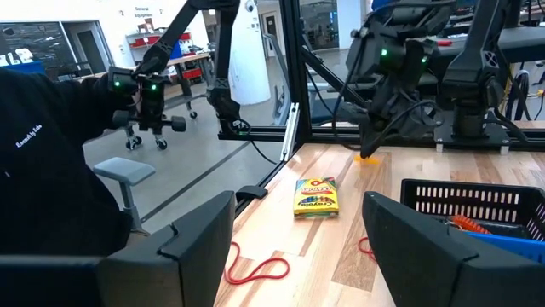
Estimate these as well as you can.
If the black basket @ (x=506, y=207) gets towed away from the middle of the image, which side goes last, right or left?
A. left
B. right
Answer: A
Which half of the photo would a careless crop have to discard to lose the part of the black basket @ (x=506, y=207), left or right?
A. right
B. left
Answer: A
